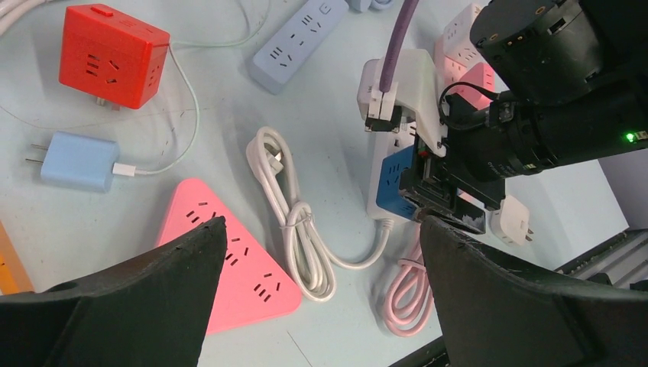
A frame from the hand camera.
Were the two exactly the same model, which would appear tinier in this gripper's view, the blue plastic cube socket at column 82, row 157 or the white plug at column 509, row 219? the white plug
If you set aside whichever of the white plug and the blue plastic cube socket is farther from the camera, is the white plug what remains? no
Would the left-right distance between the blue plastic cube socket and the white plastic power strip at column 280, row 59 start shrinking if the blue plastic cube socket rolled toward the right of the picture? yes
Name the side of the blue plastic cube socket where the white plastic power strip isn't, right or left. left
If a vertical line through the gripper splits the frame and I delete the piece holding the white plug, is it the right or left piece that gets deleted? right
